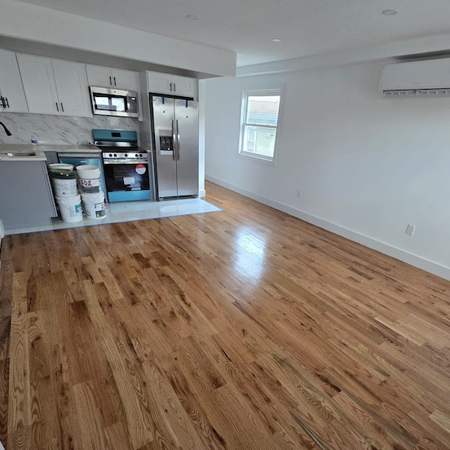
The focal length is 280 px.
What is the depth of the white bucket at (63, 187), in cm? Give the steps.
Edge pixels: (53, 187), (77, 187)
True span ≈ 32.8 cm
Span in pixels = 77 − 53 = 24 px
Depth = focal length × true span / span in pixels = 280 × 32.8 / 24 = 382.7 cm
